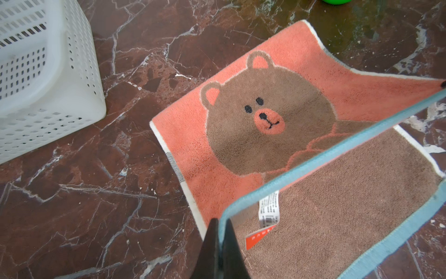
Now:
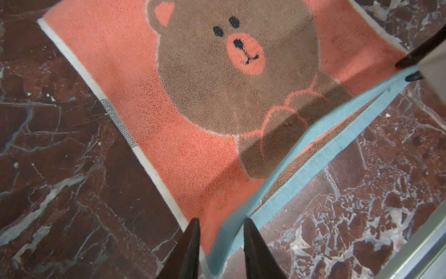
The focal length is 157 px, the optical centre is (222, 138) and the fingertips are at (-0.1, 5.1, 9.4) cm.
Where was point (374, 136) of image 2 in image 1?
[429, 247]
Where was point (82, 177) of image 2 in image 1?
[169, 258]
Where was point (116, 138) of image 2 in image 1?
[195, 227]
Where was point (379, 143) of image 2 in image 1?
[436, 255]
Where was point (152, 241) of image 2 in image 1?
out of view
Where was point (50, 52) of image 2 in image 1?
[155, 158]
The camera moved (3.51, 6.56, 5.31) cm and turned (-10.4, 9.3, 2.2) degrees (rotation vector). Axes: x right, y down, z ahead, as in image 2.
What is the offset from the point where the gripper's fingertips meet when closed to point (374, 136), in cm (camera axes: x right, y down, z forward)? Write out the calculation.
Same point in image 1: (429, 247)
Lens distortion: small, but non-square pixels can throw off triangulation
Depth ≈ 15.8 cm
Right of the camera = (x − centre x) × depth / focal length = (374 − 222) × 15.8 / 157 = 15.3 cm
Down from the camera = (y − centre y) × depth / focal length = (136 − 138) × 15.8 / 157 = -0.2 cm
From the fingertips = (right, down, depth) − fingertips = (15.3, -0.2, 15.8) − (-0.1, 5.1, 9.4) = (15.4, -5.3, 6.4) cm
If I closed now, would that point be between the fingertips? no
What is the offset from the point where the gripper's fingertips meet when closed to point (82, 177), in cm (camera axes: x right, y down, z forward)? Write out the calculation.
Same point in image 1: (169, 258)
Lens distortion: small
Corrected for the turn = (169, 258) rotated by (10.4, -9.3, -2.2) degrees = (151, 226)
Parallax in x = 151 − 82 = 69 px
Pixels from centre = 151 − 222 = -71 px
Depth = (focal length × move right − pixels from centre × move ahead) / parallax = (157 × 3.51 − (-71) × 5.31) / 69 = (551.07 − (-377.01)) / 69 = 928.08 / 69 = 13.5 cm
Right of the camera ≈ -12.1 cm
Down from the camera ≈ 3.1 cm
From the fingertips = (right, down, depth) − fingertips = (-12.1, 3.1, 13.5) − (-0.1, 5.1, 9.4) = (-12.0, -2.0, 4.1) cm
If I closed now, would that point be between the fingertips? no
